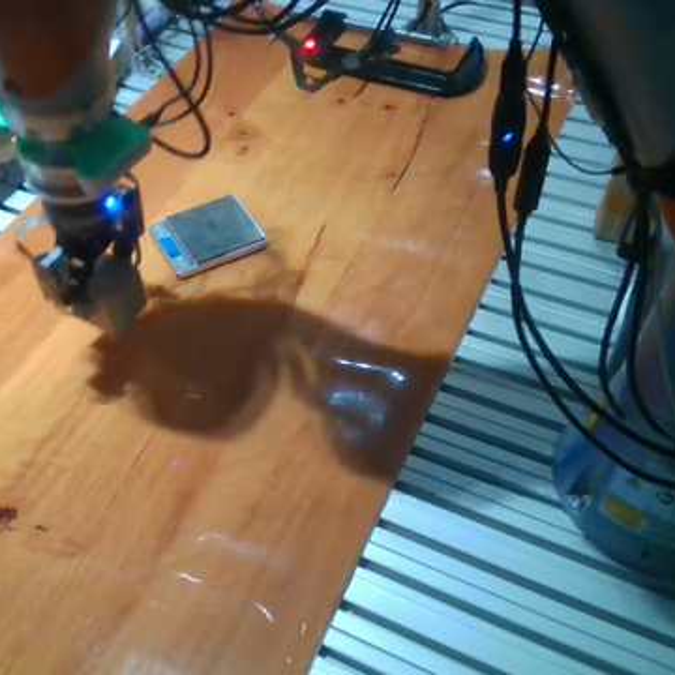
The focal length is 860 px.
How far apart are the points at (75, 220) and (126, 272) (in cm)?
15.7
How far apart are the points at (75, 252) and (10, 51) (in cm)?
24.6
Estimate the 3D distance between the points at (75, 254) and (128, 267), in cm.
10.5
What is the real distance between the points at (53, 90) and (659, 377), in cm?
53.2
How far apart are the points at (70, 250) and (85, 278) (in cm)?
4.0
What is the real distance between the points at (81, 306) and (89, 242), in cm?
8.0
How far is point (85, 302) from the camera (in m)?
0.91
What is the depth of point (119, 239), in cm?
90.1
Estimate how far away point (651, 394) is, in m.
0.69
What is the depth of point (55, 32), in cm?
63.9
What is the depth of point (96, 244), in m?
0.87
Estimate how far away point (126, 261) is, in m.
0.95
